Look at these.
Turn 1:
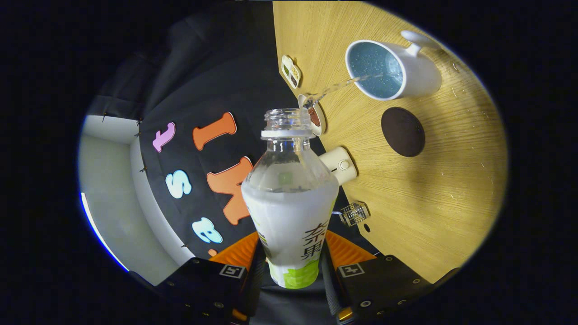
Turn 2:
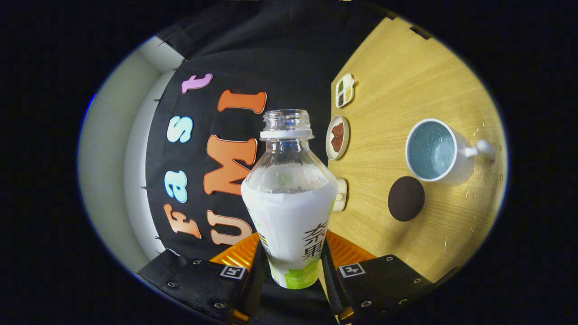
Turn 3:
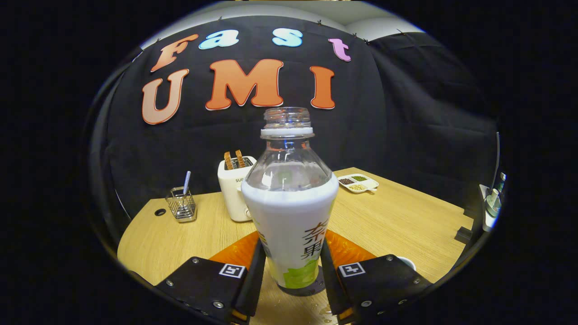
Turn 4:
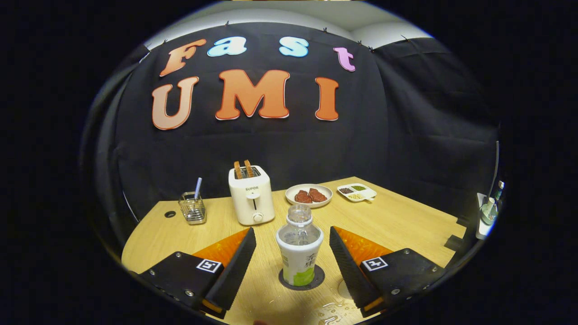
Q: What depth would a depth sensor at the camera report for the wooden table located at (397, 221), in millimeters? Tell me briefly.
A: Depth: 365 mm.
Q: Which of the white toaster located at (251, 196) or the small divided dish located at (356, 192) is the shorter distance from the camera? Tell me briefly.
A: The white toaster is closer to the camera.
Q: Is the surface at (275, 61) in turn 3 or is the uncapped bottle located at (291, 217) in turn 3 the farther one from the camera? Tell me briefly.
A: the surface at (275, 61) in turn 3
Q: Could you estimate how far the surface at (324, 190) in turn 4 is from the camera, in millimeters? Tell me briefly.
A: Around 610 mm.
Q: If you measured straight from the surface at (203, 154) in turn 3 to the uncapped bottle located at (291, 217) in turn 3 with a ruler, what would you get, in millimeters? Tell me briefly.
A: I get 582 mm.
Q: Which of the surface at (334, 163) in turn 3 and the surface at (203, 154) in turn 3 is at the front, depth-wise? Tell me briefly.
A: The surface at (203, 154) in turn 3 is in front.
